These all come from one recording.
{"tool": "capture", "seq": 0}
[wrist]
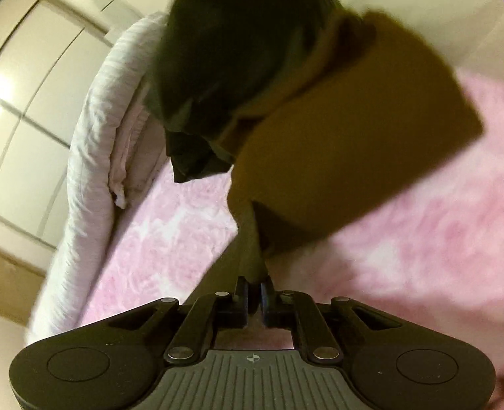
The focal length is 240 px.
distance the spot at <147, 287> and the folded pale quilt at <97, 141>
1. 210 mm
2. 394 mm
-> 2. 394 mm
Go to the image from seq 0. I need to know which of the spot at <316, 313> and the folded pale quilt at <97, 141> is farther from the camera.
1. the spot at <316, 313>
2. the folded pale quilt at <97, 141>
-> 2. the folded pale quilt at <97, 141>
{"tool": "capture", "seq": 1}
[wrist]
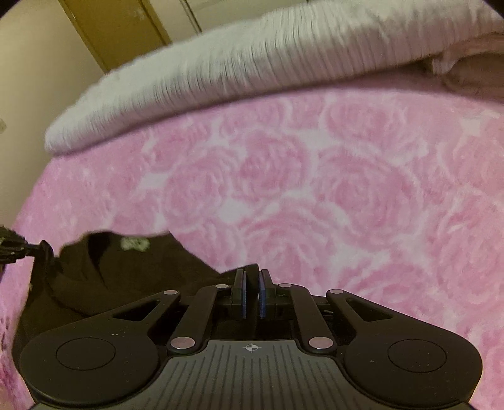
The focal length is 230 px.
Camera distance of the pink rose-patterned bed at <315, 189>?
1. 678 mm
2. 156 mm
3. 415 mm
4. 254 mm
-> 4. 254 mm
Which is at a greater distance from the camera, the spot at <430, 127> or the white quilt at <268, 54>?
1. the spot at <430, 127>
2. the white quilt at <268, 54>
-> 2. the white quilt at <268, 54>
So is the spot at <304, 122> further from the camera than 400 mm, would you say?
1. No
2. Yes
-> 1. No
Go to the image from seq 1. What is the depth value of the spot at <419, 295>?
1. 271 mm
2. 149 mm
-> 2. 149 mm
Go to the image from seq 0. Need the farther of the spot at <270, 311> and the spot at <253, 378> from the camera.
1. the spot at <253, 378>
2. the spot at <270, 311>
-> 2. the spot at <270, 311>
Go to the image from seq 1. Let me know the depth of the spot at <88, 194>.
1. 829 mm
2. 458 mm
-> 2. 458 mm
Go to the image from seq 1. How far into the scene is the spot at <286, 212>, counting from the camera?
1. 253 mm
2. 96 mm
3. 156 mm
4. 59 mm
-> 1. 253 mm
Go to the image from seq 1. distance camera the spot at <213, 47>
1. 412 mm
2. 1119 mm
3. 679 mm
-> 1. 412 mm
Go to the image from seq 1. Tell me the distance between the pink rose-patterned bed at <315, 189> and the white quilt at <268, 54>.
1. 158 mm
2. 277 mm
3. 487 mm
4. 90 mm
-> 2. 277 mm
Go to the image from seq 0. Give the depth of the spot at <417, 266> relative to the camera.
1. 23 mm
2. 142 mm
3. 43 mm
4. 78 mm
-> 2. 142 mm
